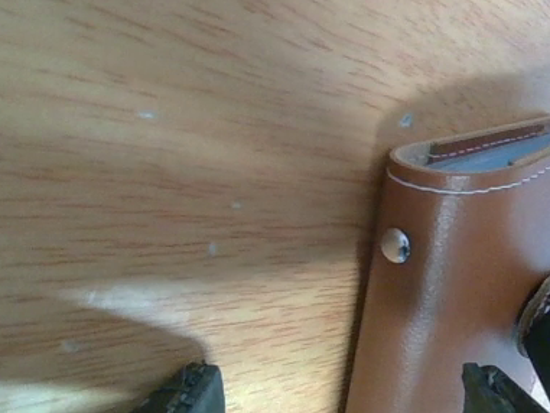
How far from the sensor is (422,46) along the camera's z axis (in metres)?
0.099

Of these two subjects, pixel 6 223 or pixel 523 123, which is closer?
pixel 6 223

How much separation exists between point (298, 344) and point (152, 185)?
0.051 meters

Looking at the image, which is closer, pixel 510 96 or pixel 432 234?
pixel 432 234

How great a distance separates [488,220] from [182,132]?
0.198ft

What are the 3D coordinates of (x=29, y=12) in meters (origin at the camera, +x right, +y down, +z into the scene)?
(-0.024, -0.020, 0.059)

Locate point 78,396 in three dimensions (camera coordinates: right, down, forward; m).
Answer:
(-0.028, 0.027, 0.084)

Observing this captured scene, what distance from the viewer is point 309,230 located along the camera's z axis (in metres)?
0.100

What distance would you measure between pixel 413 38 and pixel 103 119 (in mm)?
56

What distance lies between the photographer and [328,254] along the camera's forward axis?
107 millimetres

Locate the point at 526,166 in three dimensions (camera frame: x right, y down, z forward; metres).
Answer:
(0.048, -0.008, 0.103)

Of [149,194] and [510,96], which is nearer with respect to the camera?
[149,194]

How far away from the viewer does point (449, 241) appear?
10.0 cm

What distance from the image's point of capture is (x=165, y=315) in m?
0.088

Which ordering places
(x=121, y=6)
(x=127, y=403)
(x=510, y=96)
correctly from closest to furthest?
1. (x=121, y=6)
2. (x=127, y=403)
3. (x=510, y=96)

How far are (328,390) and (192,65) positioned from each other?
8.4 centimetres

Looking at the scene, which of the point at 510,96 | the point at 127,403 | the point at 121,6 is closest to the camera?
the point at 121,6

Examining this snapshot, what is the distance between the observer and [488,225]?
10.4 cm

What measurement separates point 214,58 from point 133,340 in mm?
42

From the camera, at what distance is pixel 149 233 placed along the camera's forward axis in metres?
0.079

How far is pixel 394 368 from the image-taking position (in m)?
0.114

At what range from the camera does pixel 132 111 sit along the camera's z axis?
7.0 centimetres
